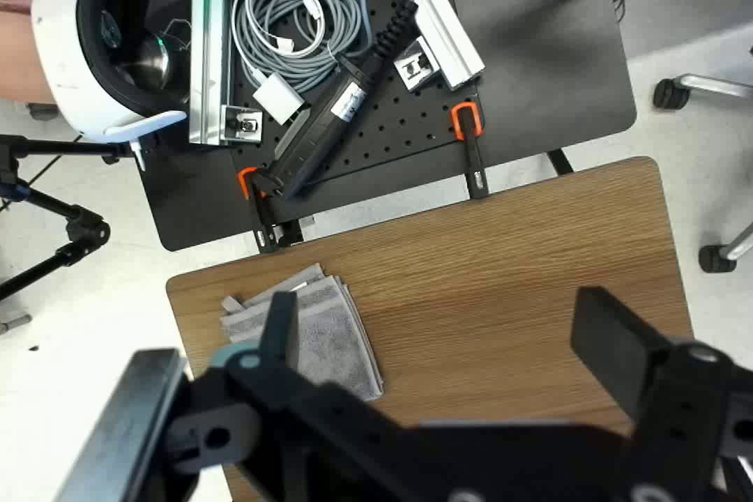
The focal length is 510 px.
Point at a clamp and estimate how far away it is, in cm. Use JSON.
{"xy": [465, 120], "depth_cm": 57.5}
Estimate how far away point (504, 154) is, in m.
0.60
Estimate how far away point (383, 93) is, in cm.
60.0
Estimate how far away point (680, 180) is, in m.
1.18
